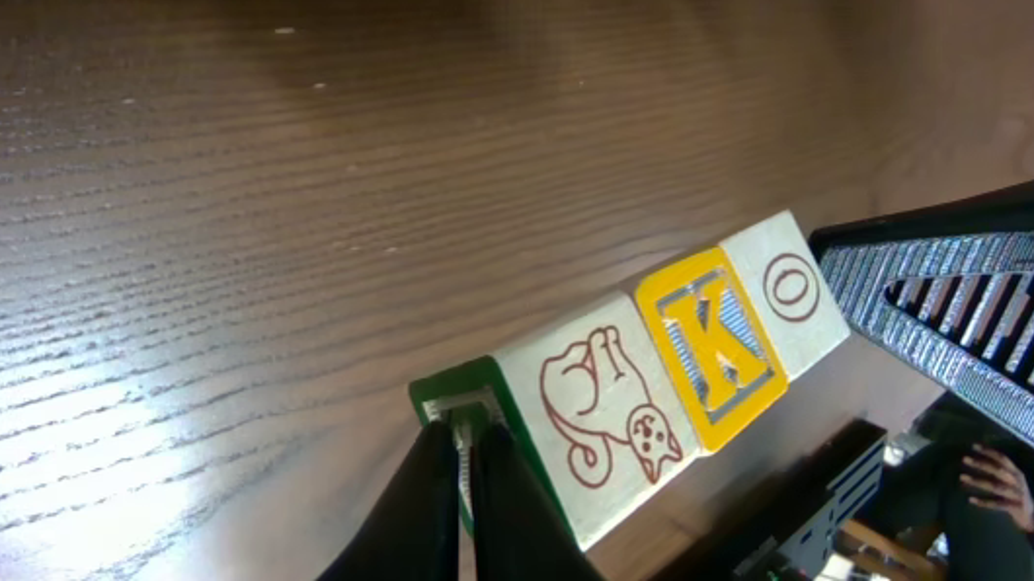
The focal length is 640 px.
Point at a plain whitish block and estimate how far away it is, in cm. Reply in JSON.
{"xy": [767, 250], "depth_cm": 11.5}
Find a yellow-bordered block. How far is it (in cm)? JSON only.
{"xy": [699, 314], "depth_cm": 10.4}
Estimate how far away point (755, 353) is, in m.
0.107
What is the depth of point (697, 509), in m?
0.380
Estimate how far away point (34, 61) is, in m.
0.139
